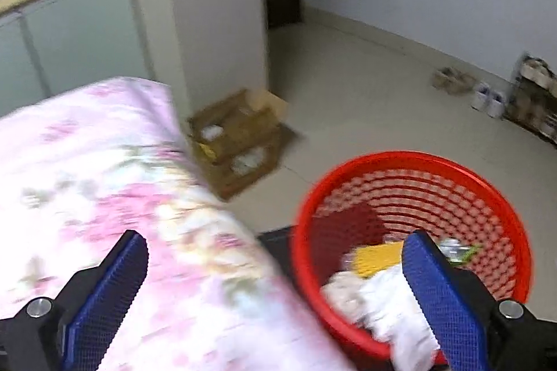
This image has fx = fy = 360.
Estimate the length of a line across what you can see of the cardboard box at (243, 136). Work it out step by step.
Real size ≈ 30.0 cm
Endpoints: (224, 98), (264, 177)
Size in pixels = √((264 - 224)² + (177 - 98)²) = 89 px
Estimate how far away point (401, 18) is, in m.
1.906
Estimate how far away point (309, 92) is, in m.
1.671
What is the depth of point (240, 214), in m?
1.129
